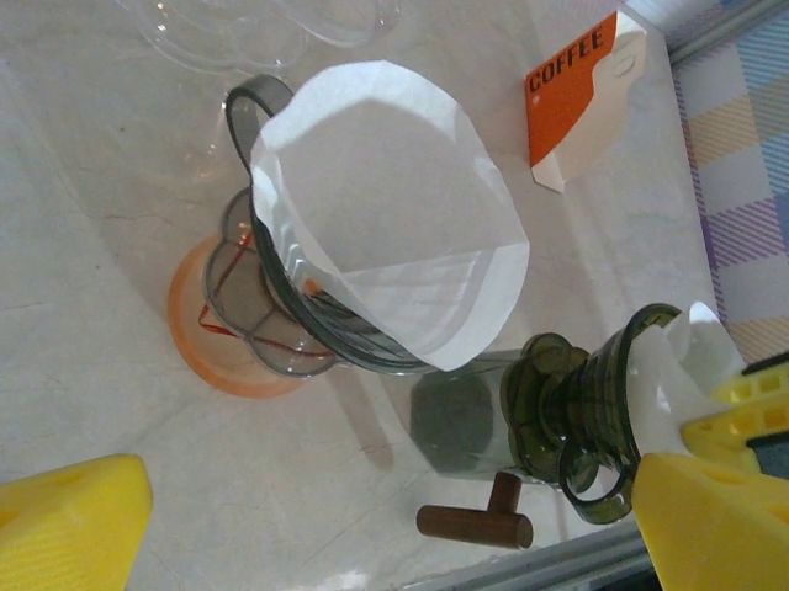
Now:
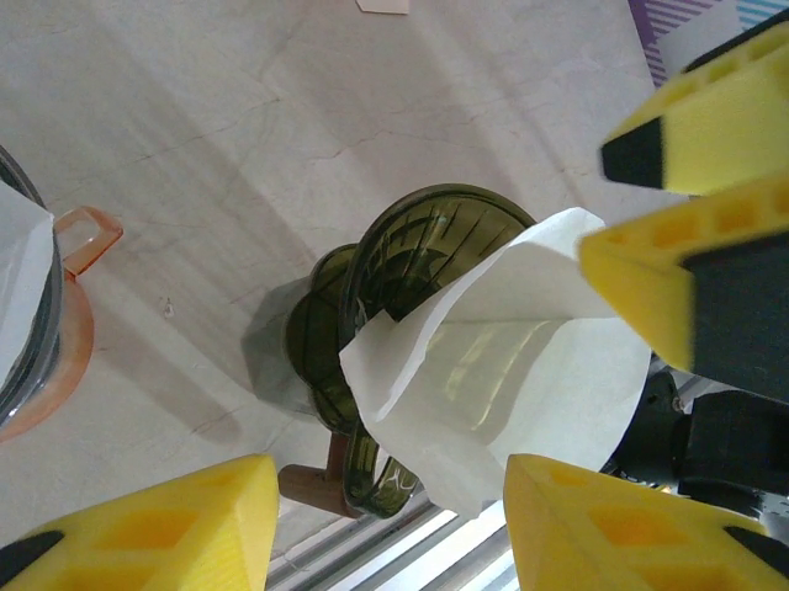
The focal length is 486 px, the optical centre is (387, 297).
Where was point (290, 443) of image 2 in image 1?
[423, 490]
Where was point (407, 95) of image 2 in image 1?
[551, 248]
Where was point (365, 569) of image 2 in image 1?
out of view
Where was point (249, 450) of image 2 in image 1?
[394, 482]
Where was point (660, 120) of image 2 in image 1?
out of view
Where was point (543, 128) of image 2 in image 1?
[635, 305]
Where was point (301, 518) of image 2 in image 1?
[415, 561]
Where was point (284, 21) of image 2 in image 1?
hidden
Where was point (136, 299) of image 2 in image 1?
hidden
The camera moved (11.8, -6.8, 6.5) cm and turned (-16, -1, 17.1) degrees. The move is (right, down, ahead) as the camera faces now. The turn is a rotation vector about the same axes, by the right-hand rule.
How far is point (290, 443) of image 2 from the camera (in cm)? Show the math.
In image 1: (423, 490)
Lens distortion: small
Without the rotation = (423, 490) rotated by (16, 1, -17.1) degrees = (461, 329)
Disparity in x = 461 − 290 = 171 px
Pixels from centre = 461 − 387 = 74 px
Depth = (focal length × move right − pixels from centre × move ahead) / disparity = (486 × 11.8 − 74 × 6.5) / 171 = (5734.8 − 481) / 171 = 5253.8 / 171 = 30.7 cm
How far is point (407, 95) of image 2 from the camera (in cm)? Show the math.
In image 1: (551, 248)
Lens distortion: small
Without the rotation = (551, 248) rotated by (16, 1, -17.1) degrees = (530, 51)
Disparity in x = 530 − 407 = 123 px
Pixels from centre = 530 − 387 = 143 px
Depth = (focal length × move right − pixels from centre × move ahead) / disparity = (486 × 11.8 − 143 × 6.5) / 123 = (5734.8 − 929.5) / 123 = 4805.3 / 123 = 39.1 cm
